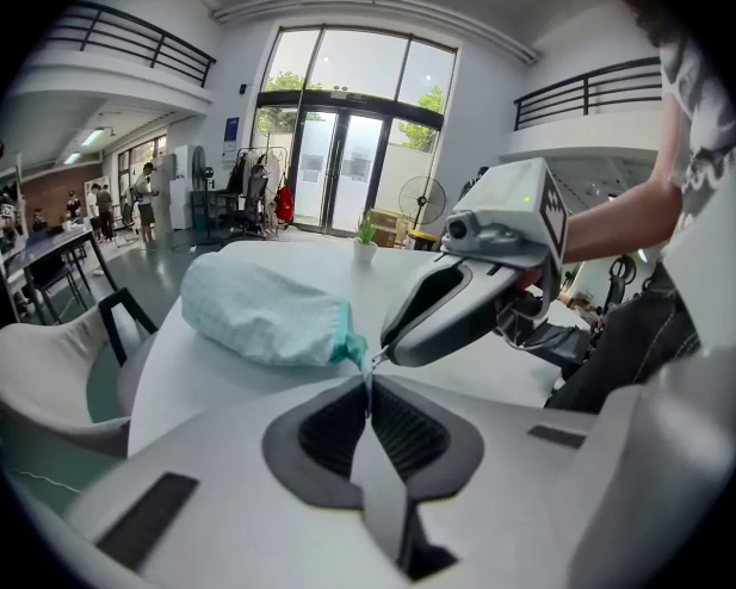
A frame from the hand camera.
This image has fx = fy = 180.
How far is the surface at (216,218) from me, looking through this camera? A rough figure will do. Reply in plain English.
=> Relative to the camera, the surface at (216,218) sits at a depth of 239 centimetres.
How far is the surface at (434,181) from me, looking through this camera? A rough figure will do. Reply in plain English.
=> Relative to the camera, the surface at (434,181) sits at a depth of 255 centimetres.
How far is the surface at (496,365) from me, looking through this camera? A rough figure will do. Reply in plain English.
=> Relative to the camera, the surface at (496,365) sits at a depth of 23 centimetres.
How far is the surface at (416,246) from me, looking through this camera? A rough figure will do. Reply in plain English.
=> Relative to the camera, the surface at (416,246) sits at a depth of 262 centimetres.
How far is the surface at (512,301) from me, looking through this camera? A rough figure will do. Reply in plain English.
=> Relative to the camera, the surface at (512,301) sits at a depth of 12 centimetres.
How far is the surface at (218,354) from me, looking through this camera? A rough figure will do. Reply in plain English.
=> Relative to the camera, the surface at (218,354) sits at a depth of 15 centimetres.
